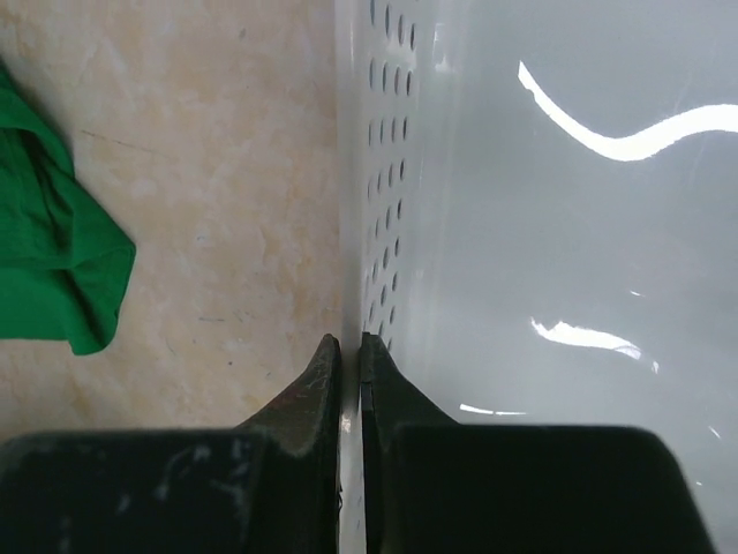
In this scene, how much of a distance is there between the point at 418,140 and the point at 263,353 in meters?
0.20

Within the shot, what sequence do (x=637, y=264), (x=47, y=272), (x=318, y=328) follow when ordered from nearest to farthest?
(x=637, y=264) → (x=318, y=328) → (x=47, y=272)

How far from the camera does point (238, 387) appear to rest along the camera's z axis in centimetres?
36.9

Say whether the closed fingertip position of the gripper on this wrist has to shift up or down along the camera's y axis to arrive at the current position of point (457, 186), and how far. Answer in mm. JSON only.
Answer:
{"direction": "up", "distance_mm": 71}

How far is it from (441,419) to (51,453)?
0.198ft

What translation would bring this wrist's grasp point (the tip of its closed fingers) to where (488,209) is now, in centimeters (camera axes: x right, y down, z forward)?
(6.8, -5.8, 9.3)

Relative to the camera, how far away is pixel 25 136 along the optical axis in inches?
12.75

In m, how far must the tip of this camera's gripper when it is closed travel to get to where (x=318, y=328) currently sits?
0.18

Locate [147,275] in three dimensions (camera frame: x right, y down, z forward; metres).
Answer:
(-0.177, -0.004, 0.358)

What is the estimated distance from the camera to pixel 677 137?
207mm

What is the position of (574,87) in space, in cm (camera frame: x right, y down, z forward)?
(9.7, -9.2, 21.2)

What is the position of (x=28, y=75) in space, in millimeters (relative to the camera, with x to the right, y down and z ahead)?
(-250, -151, 328)

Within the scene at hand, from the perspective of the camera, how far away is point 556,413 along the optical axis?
0.27 m

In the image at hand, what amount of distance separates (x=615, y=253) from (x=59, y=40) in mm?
383

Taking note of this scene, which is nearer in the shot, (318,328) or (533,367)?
(533,367)

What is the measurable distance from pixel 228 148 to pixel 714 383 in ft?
1.04

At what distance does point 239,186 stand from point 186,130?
51mm

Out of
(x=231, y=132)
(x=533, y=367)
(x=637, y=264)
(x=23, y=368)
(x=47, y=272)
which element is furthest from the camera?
(x=23, y=368)

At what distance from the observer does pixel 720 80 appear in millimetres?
194

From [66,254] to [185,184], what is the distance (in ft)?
0.38

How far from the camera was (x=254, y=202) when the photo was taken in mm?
306

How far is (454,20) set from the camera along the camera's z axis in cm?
21.4

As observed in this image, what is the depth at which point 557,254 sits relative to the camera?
24.0 cm

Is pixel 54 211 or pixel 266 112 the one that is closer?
pixel 266 112

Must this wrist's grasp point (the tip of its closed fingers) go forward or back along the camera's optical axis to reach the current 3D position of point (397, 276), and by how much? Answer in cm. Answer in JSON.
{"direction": "forward", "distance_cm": 8.1}

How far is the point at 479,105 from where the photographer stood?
226 mm

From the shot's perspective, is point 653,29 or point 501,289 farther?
point 501,289
